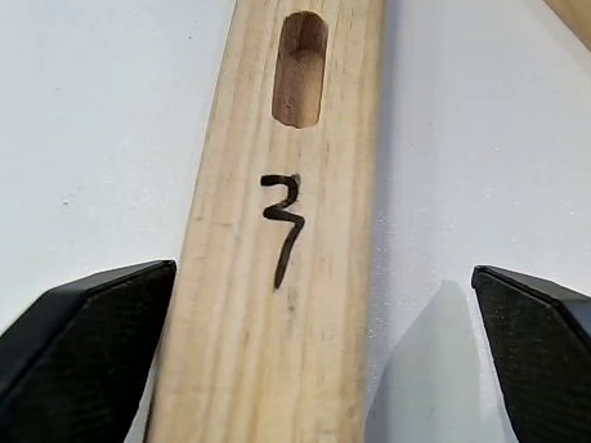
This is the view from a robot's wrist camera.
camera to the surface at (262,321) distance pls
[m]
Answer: 0.076
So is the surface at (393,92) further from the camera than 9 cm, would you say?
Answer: Yep.
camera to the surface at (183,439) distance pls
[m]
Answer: 0.068
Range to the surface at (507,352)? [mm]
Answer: 76
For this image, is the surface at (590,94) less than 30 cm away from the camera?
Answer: Yep.
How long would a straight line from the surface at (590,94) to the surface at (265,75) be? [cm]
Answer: 10.7
